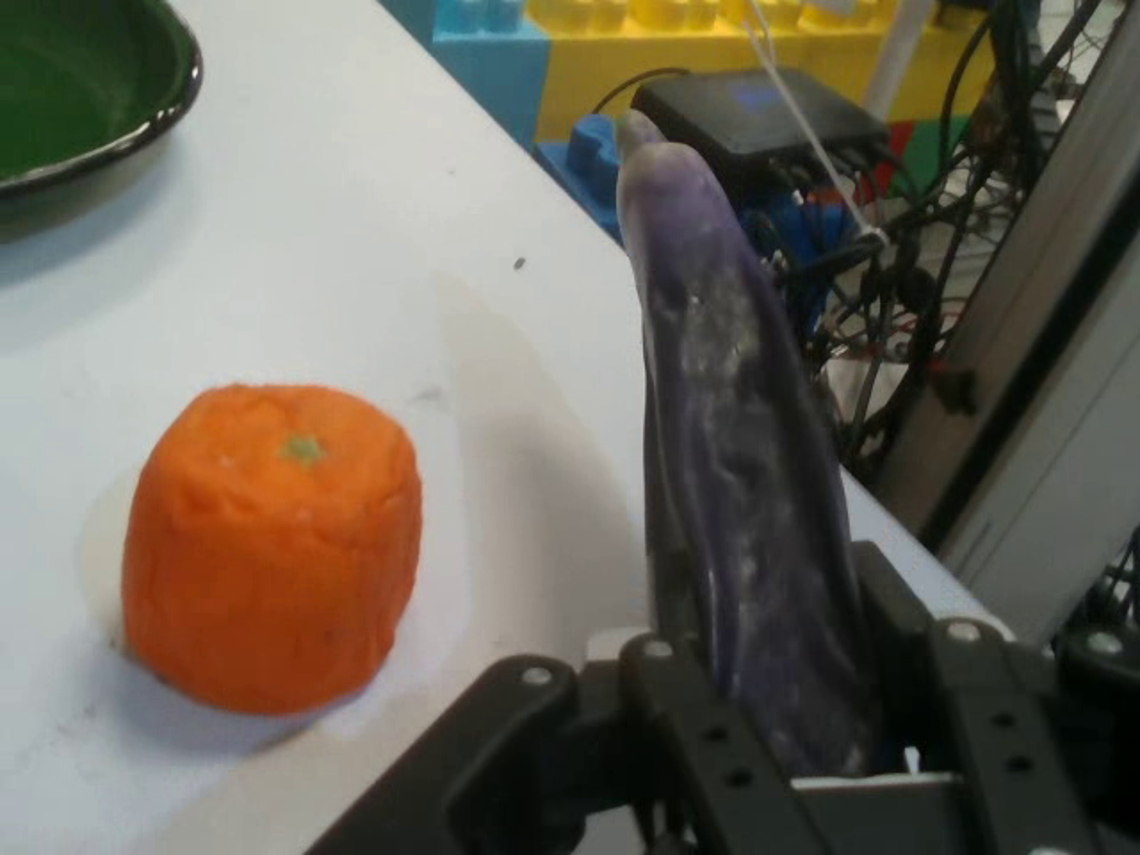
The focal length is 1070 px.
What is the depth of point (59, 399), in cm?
28.1
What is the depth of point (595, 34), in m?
1.278
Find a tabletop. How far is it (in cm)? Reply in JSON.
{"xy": [358, 232], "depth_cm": 37.5}
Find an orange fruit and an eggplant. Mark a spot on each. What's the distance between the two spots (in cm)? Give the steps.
Orange fruit: pixel (276, 542), depth ≈ 20.0 cm
Eggplant: pixel (740, 481), depth ≈ 17.0 cm
Offset across the image ≈ 8.2 cm
Depth offset = 20.0 − 17.0 = 3.0 cm
Total distance = √(offset across the image² + depth offset²) = √(8.2² + 3.0²) = 8.7 cm
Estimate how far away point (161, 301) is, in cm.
32.1
